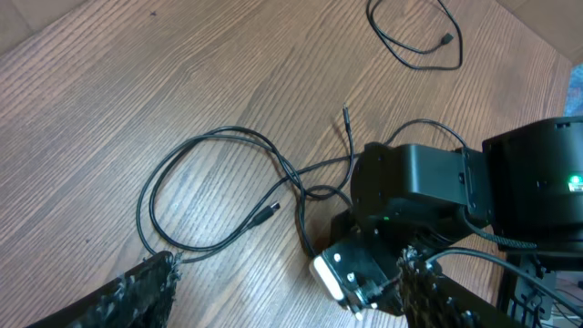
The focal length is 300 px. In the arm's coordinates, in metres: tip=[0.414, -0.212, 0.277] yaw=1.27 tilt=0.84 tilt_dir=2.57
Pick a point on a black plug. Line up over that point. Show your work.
Black plug: pixel (266, 213)
Going straight down, the gripper lands at: (223, 269)
Offset right in the picture ≈ 0.050 m
Offset up in the picture ≈ 0.069 m
Picture right, in the arm's axes = (cos(yaw), sin(yaw)) = (cos(1.27), sin(1.27)) = (0.296, 0.955)
Picture up, in the arm's axes = (-sin(yaw), cos(yaw)) = (-0.955, 0.296)
Move = offset right * picture right + offset up * picture up = 0.050 * (0.296, 0.955) + 0.069 * (-0.955, 0.296) = (-0.051, 0.068) m
New position = tip + move = (0.414, -0.212) + (-0.051, 0.068) = (0.363, -0.144) m
Length of the move = sqrt((-0.051)^2 + 0.068^2) = 0.085 m
Lined up before moving (within 0.02 m)? 0.085 >= 0.02, so no
